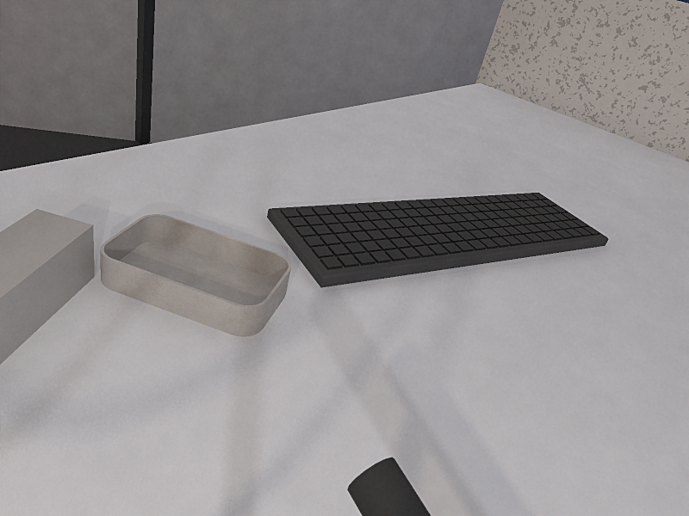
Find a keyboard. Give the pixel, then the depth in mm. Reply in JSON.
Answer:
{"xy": [426, 235], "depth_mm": 620}

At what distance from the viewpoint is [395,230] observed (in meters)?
0.612

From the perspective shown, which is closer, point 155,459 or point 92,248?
point 155,459

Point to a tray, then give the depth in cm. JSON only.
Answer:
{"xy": [197, 269], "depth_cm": 49.3}

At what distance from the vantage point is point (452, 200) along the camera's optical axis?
2.338 ft

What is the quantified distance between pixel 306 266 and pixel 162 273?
5.23 inches

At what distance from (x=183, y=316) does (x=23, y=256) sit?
120 millimetres

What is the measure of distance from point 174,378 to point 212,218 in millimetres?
232

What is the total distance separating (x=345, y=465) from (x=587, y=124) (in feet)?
3.987

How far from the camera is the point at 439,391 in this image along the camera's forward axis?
0.434 metres

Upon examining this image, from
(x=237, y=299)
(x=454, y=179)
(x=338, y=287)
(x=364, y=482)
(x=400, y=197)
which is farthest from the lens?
(x=454, y=179)

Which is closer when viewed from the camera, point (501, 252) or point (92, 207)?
point (92, 207)

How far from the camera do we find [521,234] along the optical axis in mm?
679

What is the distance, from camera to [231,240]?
0.498 meters

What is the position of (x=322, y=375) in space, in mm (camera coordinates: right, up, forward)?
(-17, -89, 420)

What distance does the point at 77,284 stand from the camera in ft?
1.427

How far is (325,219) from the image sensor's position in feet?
1.949

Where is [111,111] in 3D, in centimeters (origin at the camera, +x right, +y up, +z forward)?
(-108.2, 68.2, 257.0)

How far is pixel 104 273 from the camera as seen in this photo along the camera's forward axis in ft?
1.458
